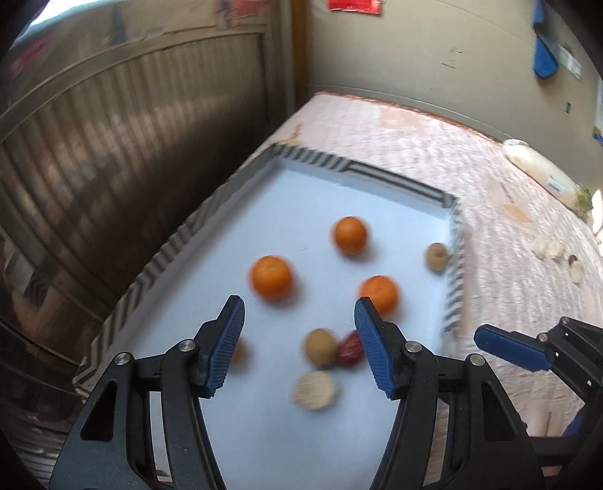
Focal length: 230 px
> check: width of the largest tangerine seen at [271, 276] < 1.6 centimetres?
No.
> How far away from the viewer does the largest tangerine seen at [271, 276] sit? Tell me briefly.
Somewhere near 15.7 centimetres.
